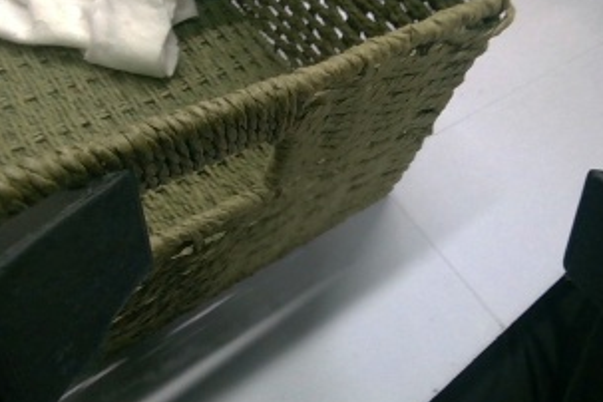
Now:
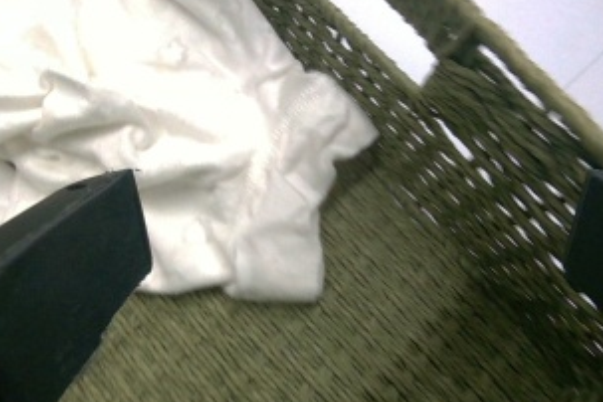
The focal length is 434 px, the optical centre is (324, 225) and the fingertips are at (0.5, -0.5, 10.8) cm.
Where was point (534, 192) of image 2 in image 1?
out of view
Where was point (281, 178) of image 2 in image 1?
out of view
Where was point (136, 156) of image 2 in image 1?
out of view
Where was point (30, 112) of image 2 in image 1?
out of view
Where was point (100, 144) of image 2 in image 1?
out of view
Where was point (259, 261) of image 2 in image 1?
[115, 20]
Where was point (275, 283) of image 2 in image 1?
[126, 41]
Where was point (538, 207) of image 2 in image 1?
out of view
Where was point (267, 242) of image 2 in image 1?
[123, 5]
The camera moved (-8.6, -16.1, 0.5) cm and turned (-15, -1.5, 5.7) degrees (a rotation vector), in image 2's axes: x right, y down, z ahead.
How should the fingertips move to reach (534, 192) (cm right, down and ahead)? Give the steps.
Same point in image 1: out of view, so can't triangulate
Depth by eye ≈ 14.7 cm
Right of the camera = (x - centre x) * depth / focal length = (534 - 324) * 14.7 / 434 = 7.1 cm
Down from the camera = (y - centre y) * depth / focal length = (192 - 225) * 14.7 / 434 = -1.1 cm
Offset = (right, down, depth) - fingertips = (7.1, -1.1, 14.7) - (0.5, -0.5, 10.8) = (6.6, -0.6, 3.9) cm
Between the fingers? no
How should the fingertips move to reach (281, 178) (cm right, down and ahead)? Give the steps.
Same point in image 1: out of view, so can't triangulate
Depth by eye ≈ 18.2 cm
Right of the camera = (x - centre x) * depth / focal length = (281 - 324) * 18.2 / 434 = -1.8 cm
Down from the camera = (y - centre y) * depth / focal length = (178 - 225) * 18.2 / 434 = -2.0 cm
Offset = (right, down, depth) - fingertips = (-1.8, -2.0, 18.2) - (0.5, -0.5, 10.8) = (-2.3, -1.5, 7.4) cm
Between the fingers? no
